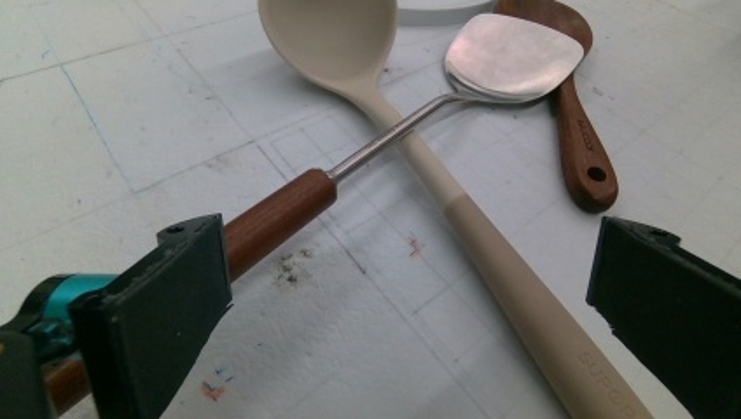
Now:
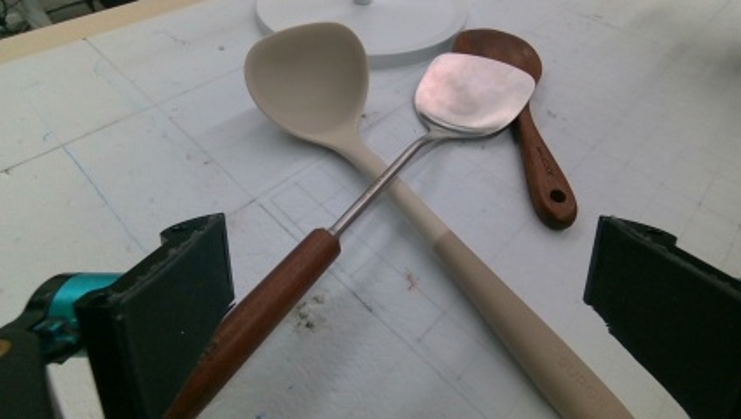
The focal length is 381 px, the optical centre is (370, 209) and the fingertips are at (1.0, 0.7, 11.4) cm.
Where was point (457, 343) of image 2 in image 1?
[459, 321]
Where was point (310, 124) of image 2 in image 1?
[326, 70]
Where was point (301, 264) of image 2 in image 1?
[288, 203]
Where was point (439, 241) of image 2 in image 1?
[452, 205]
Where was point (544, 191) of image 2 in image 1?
[581, 167]
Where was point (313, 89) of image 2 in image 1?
[334, 33]
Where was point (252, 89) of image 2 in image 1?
[267, 26]
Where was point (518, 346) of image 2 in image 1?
[531, 332]
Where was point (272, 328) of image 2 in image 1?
[243, 269]
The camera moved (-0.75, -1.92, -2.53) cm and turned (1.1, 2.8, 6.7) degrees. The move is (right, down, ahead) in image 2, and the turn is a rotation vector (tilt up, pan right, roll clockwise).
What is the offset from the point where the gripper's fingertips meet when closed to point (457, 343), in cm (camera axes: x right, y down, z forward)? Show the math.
In image 1: (459, 321)
Lens distortion: small
Without the rotation = (459, 321) rotated by (-1.1, -2.8, -6.7) degrees = (453, 318)
Disparity in y = 318 - 343 = -25 px
Pixels from centre = 318 - 209 = 109 px
Depth = (focal length * move down - pixels from centre * move ahead) / disparity = (381 * (-1.92) - 109 * (-2.53)) / (-25) = (-731.52 - (-275.77)) / (-25) = -455.75 / (-25) = 18.2 cm
Right of the camera = (x - centre x) * depth / focal length = (457 - 370) * 18.2 / 381 = 4.2 cm
Down from the camera = (y - centre y) * depth / focal length = (343 - 209) * 18.2 / 381 = 6.4 cm
From the fingertips = (right, down, depth) - fingertips = (4.2, 6.4, 18.2) - (1.0, 0.7, 11.4) = (3.2, 5.7, 6.8) cm
Between the fingers? no
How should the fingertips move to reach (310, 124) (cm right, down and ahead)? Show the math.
In image 1: (326, 70)
Lens distortion: small
Without the rotation = (326, 70) rotated by (-1.1, -2.8, -6.7) degrees = (292, 84)
Disparity in y = 84 - 124 = -40 px
Pixels from centre = 84 - 209 = -125 px
Depth = (focal length * move down - pixels from centre * move ahead) / disparity = (381 * (-1.92) - (-125) * (-2.53)) / (-40) = (-731.52 - 316.25) / (-40) = -1047.77 / (-40) = 26.2 cm
Right of the camera = (x - centre x) * depth / focal length = (310 - 370) * 26.2 / 381 = -4.1 cm
Down from the camera = (y - centre y) * depth / focal length = (124 - 209) * 26.2 / 381 = -5.8 cm
From the fingertips = (right, down, depth) - fingertips = (-4.1, -5.8, 26.2) - (1.0, 0.7, 11.4) = (-5.1, -6.5, 14.8) cm
Between the fingers? no
